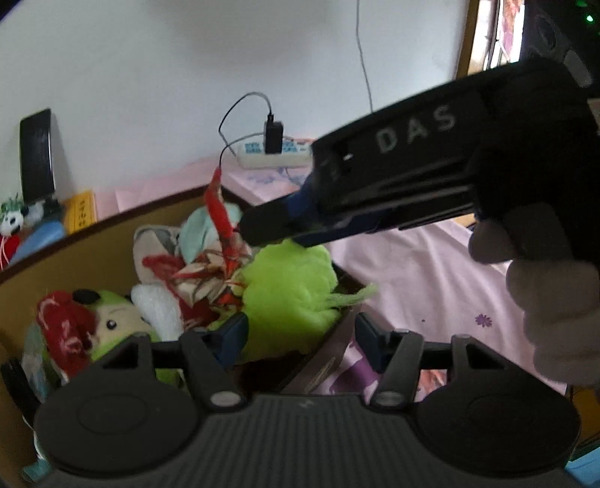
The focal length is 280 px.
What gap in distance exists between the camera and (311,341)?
0.146 metres

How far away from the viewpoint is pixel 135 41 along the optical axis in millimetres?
332

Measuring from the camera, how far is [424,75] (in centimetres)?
94.7

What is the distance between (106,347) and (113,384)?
0.462 feet

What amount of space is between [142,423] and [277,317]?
0.099 m

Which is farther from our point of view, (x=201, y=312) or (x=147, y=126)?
(x=147, y=126)

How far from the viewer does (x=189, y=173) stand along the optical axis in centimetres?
53.8

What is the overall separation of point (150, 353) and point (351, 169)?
8.4 cm

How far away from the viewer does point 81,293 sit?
0.174 m

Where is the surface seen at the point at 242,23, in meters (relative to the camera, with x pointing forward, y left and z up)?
(0.445, 0.145, 0.488)

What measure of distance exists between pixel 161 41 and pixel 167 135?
8.16 inches

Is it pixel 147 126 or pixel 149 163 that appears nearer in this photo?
pixel 147 126

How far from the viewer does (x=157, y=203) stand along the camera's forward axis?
0.246 meters

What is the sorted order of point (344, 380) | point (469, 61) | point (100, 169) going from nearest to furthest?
point (344, 380) → point (100, 169) → point (469, 61)

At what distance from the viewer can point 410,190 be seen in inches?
2.83

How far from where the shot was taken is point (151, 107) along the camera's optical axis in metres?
0.439

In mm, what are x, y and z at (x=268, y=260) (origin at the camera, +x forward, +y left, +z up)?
(157, 23, -6)

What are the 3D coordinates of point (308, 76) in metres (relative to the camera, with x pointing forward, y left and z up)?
(0.641, 0.001, 0.459)

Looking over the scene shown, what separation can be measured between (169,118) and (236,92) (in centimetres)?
16.5

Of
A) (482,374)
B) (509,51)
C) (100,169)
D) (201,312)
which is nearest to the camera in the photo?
(482,374)

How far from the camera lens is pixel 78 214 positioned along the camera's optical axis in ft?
1.208

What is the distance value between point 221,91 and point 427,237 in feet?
1.698

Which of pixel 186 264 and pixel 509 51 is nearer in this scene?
pixel 186 264
